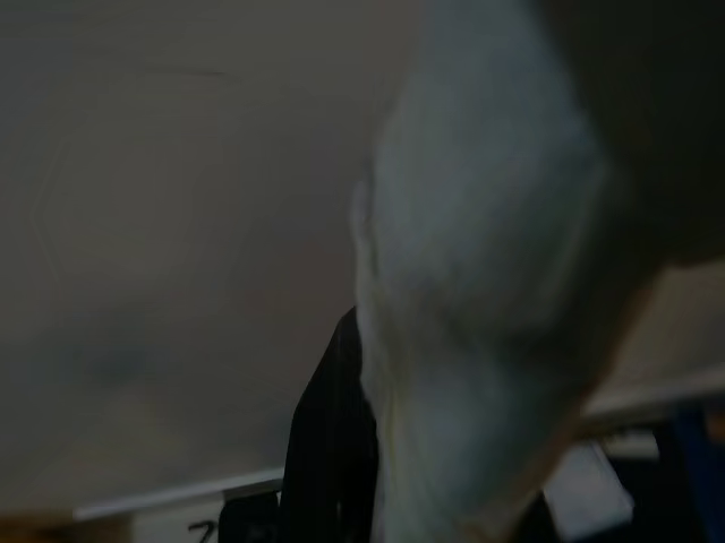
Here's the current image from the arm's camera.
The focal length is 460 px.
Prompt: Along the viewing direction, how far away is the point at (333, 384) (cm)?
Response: I'd say 7.0 centimeters.

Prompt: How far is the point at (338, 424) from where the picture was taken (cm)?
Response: Roughly 6.6 centimeters from the viewpoint.

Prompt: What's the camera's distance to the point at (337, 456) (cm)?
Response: It's about 6.4 centimeters away.

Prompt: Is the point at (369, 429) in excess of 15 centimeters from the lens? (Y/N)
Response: N

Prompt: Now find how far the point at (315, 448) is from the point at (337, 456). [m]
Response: The distance is about 0.003 meters.

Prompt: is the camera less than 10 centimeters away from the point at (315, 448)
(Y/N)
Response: Y

